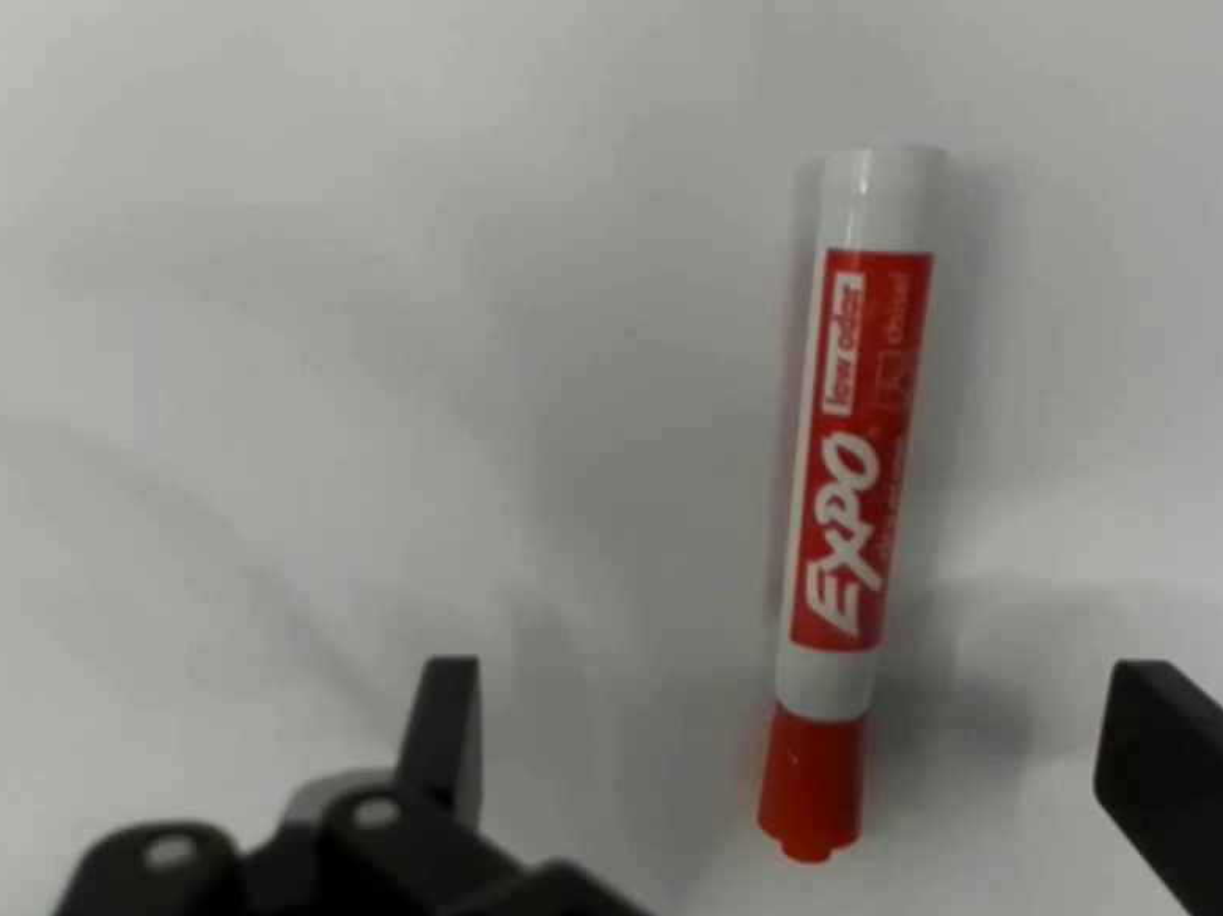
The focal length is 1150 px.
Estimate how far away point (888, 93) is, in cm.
17.9
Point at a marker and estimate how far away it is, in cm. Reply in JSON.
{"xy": [871, 264], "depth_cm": 17.2}
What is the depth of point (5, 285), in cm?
18.8
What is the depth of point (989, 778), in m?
0.213
